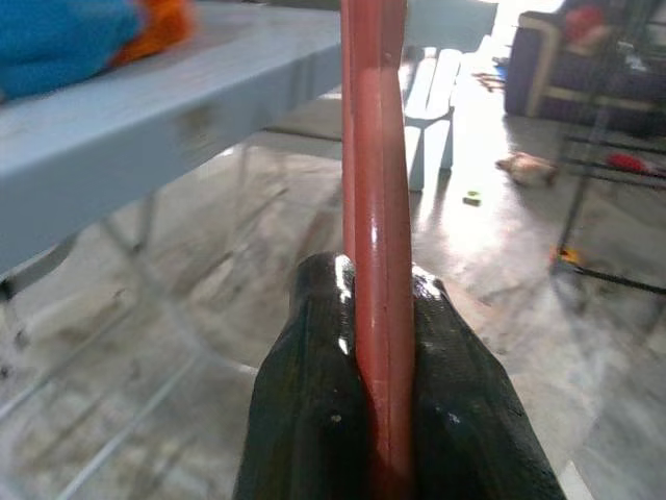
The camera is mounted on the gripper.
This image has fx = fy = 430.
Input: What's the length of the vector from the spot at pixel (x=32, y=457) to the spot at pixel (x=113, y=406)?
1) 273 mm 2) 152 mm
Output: 2) 152 mm
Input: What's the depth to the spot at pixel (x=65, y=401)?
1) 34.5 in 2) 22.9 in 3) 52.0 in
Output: 1) 34.5 in
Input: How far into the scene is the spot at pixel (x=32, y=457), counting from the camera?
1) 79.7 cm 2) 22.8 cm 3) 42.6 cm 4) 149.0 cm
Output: 1) 79.7 cm
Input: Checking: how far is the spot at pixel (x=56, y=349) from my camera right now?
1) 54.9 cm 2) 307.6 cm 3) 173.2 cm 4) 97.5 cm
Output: 4) 97.5 cm
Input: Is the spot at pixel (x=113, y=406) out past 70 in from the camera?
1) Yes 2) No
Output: 2) No
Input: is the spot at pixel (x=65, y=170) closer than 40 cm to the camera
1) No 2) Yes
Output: 2) Yes
